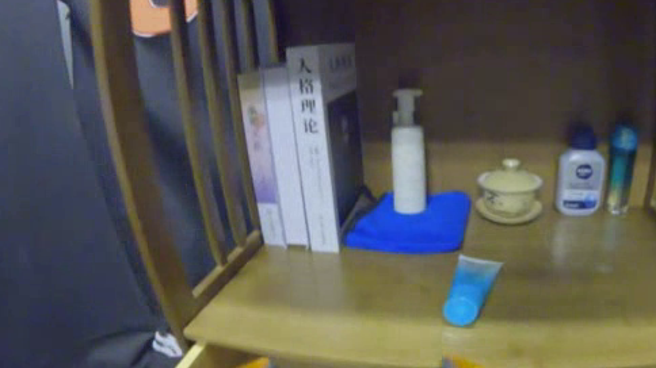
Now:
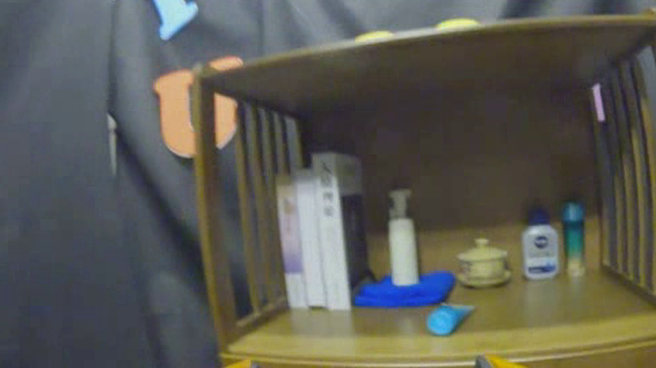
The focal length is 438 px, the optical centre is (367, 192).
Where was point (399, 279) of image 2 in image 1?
[402, 205]
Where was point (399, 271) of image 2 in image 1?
[402, 195]
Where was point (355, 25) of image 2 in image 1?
out of view
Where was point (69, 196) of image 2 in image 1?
[20, 107]
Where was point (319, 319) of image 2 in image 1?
[300, 268]
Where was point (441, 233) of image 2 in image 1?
[457, 144]
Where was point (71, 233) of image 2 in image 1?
[25, 148]
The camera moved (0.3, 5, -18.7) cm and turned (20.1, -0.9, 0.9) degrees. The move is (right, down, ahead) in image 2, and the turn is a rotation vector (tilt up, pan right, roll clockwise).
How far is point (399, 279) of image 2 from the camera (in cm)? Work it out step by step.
Same point in image 1: (402, 205)
Lens distortion: too large to triangulate
Depth by eye ~ 72.8 cm
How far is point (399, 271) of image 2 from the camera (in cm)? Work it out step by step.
Same point in image 1: (402, 195)
Lens distortion: too large to triangulate
Depth by eye ~ 73.1 cm
